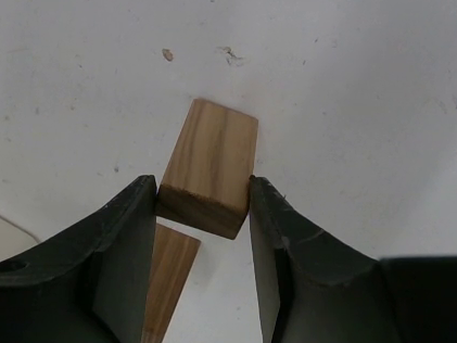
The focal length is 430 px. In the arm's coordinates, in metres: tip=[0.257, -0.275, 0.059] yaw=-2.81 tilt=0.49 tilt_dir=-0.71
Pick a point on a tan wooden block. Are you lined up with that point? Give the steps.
Tan wooden block: pixel (204, 189)
Where the gripper would land: (201, 184)
Gap right in the image ≈ 0.004 m
Gap up in the image ≈ 0.005 m
Image right, in the arm's axes = (cos(yaw), sin(yaw)) = (cos(-2.81), sin(-2.81)) = (-0.946, -0.326)
Image up, in the arm's axes = (-sin(yaw), cos(yaw)) = (0.326, -0.946)
Move = gap right * image right + gap up * image up = 0.004 * (-0.946, -0.326) + 0.005 * (0.326, -0.946) = (-0.002, -0.006) m
New position = tip + move = (0.257, -0.275) + (-0.002, -0.006) = (0.255, -0.281) m
Length of the move = sqrt((-0.002)^2 + (-0.006)^2) = 0.006 m
Lined up (within 0.02 m)? 0.006 < 0.02, so yes
